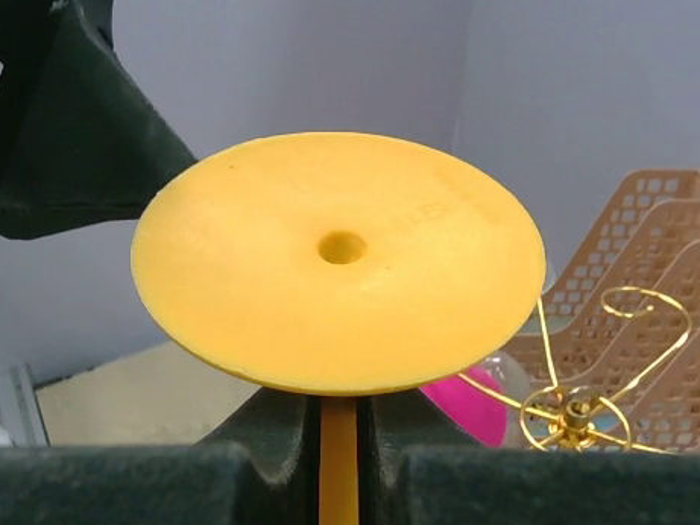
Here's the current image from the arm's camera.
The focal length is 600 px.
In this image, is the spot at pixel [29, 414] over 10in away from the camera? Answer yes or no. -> yes
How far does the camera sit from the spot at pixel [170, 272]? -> around 4.0in
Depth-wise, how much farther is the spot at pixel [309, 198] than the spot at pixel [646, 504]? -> around 3.4in
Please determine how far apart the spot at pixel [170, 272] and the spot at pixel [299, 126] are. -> around 31.2in
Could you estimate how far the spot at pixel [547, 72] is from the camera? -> around 33.3in
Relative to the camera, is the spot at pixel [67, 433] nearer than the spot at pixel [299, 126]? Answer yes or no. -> yes
